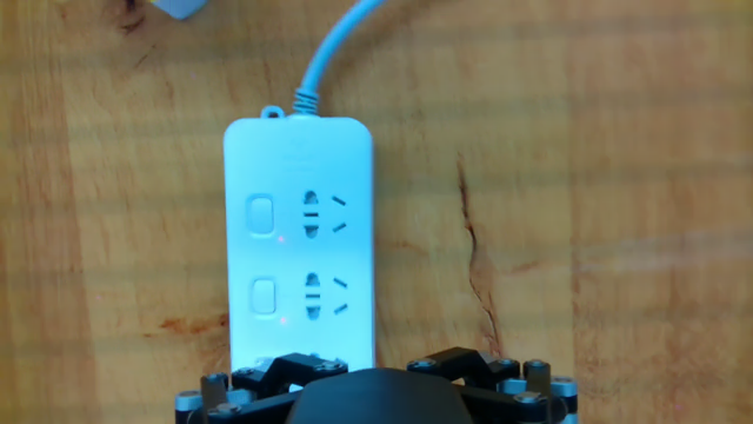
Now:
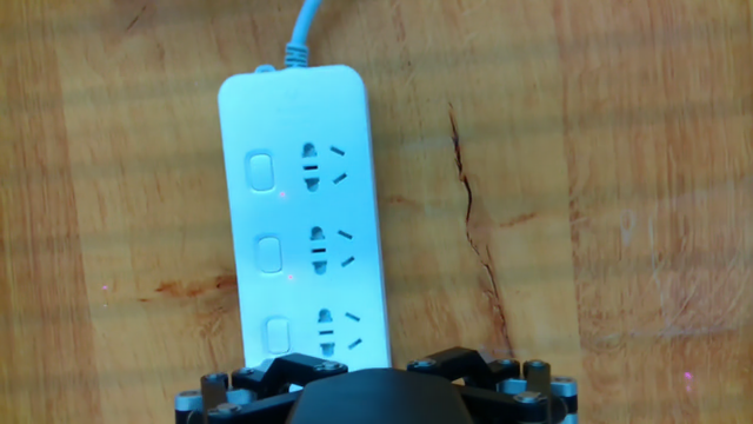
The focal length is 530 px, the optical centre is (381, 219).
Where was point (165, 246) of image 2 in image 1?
[170, 284]
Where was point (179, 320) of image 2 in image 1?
[183, 357]
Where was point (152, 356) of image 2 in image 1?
[155, 391]
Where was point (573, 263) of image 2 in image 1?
[573, 312]
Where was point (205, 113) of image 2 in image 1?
[213, 154]
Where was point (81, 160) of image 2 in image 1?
[87, 196]
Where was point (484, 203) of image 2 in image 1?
[488, 251]
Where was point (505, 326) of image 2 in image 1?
hidden
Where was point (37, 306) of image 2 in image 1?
[40, 339]
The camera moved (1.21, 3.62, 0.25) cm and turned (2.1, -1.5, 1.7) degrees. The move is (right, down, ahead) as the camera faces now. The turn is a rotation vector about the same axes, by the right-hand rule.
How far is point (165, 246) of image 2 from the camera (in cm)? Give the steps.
Match in image 1: (170, 284)
Lens distortion: small
With the camera's turn undone = (170, 284) rotated by (-2.1, 1.5, -1.7) degrees = (187, 309)
Shift in y = 309 - 246 = 63 px
Pixels from centre = 309 - 219 = 90 px
Depth = (focal length * move down - pixels from centre * move ahead) / shift = (530 * 3.62 - 90 * 0.25) / 63 = (1918.6 - 22.5) / 63 = 1896.1 / 63 = 30.1 cm
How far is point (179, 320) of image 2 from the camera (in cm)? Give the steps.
Match in image 1: (183, 357)
Lens distortion: small
With the camera's turn undone = (183, 357) rotated by (-2.1, 1.5, -1.7) degrees = (201, 382)
Shift in y = 382 - 320 = 62 px
Pixels from centre = 382 - 219 = 163 px
Depth = (focal length * move down - pixels from centre * move ahead) / shift = (530 * 3.62 - 163 * 0.25) / 62 = (1918.6 - 40.75) / 62 = 1877.85 / 62 = 30.3 cm
